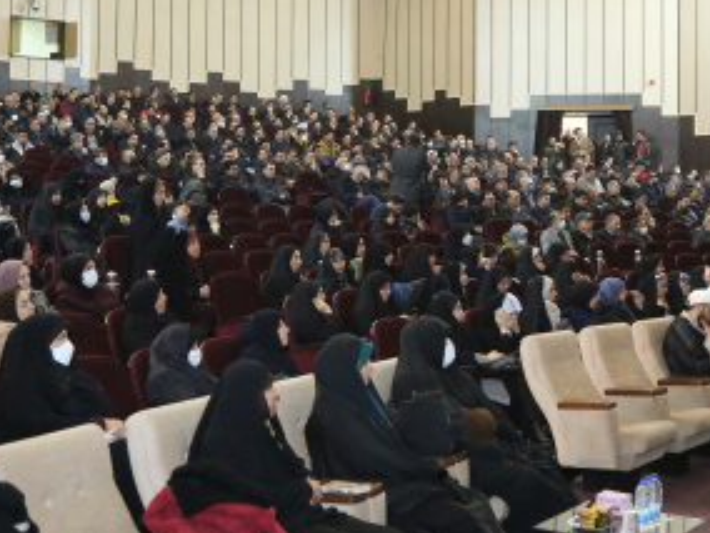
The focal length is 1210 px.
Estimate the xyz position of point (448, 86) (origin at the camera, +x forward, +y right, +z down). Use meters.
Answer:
(23.93, 1.88, -3.61)

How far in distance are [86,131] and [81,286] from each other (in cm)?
951

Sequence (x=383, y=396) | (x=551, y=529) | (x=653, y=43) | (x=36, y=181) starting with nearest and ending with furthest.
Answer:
(x=551, y=529) < (x=383, y=396) < (x=36, y=181) < (x=653, y=43)

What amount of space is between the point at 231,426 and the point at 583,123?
19983 millimetres

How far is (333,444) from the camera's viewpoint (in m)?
4.99

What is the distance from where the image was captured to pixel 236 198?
506 inches

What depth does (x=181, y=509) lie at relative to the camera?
4115 mm

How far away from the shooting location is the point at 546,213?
1567 cm

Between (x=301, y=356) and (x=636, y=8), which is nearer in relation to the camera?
(x=301, y=356)

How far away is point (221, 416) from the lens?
4.32 metres

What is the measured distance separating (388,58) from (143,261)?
1702 cm

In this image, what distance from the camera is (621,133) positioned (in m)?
22.5

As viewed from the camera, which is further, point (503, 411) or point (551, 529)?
point (503, 411)

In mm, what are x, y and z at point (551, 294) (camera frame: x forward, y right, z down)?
(8409, 1366, 186)

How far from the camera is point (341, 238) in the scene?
11.1 meters

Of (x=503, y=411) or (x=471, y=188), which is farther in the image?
(x=471, y=188)

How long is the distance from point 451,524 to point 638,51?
18882mm

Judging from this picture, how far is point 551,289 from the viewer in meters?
8.39

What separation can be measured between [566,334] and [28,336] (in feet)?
11.4

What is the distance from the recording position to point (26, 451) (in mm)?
3825

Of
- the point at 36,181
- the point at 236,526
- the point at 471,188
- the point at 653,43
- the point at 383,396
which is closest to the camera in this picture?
the point at 236,526

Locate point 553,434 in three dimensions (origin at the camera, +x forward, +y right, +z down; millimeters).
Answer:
(6663, 1086, 907)

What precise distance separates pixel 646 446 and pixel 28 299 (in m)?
3.29
